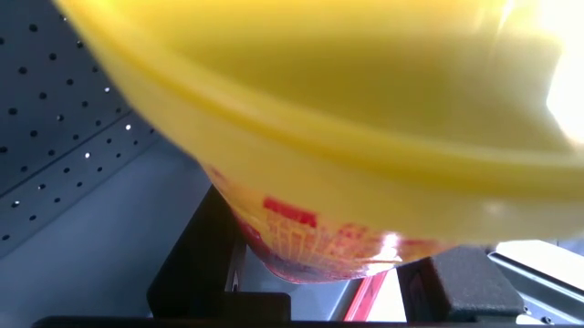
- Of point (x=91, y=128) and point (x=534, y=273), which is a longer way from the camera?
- point (x=534, y=273)
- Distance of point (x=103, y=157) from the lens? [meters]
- 0.315 m
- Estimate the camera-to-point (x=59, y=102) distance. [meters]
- 0.261 m
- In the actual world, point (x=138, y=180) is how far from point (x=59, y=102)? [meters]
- 0.106 m
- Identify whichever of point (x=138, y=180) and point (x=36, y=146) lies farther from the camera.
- point (x=138, y=180)
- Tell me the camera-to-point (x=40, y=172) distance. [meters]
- 0.269 m
